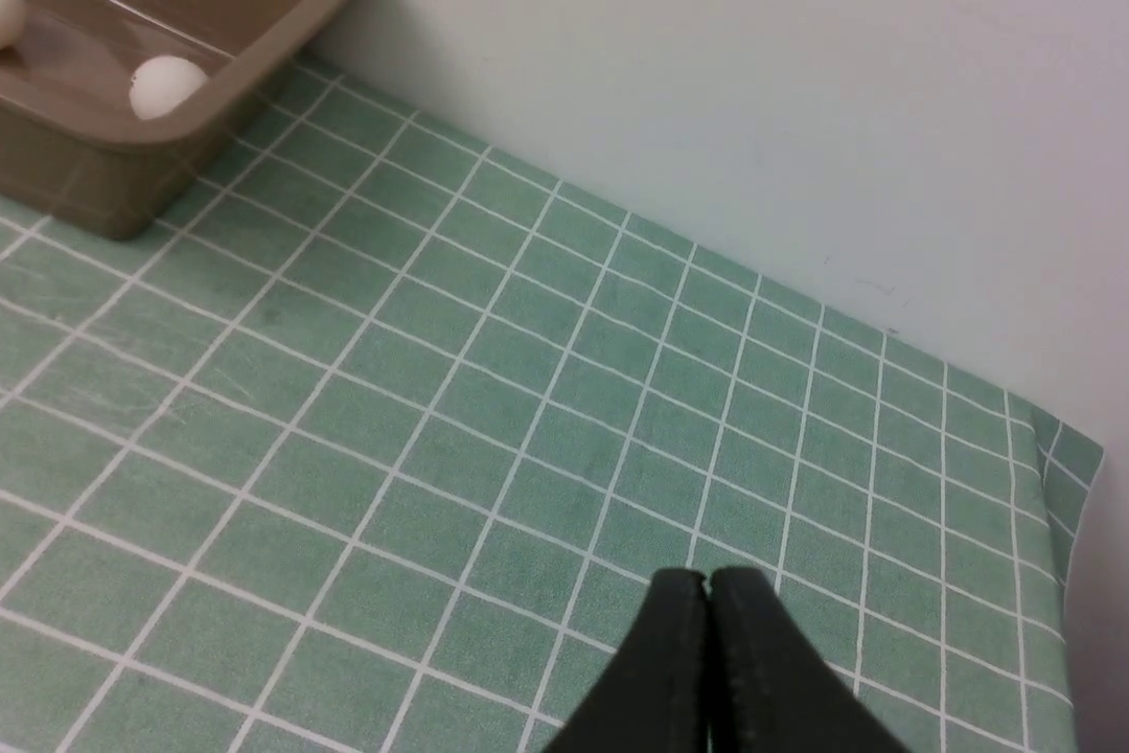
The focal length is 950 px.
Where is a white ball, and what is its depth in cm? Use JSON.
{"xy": [166, 80], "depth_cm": 46.3}
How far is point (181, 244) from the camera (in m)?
0.461
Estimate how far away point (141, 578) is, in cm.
35.8
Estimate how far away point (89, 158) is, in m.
0.390
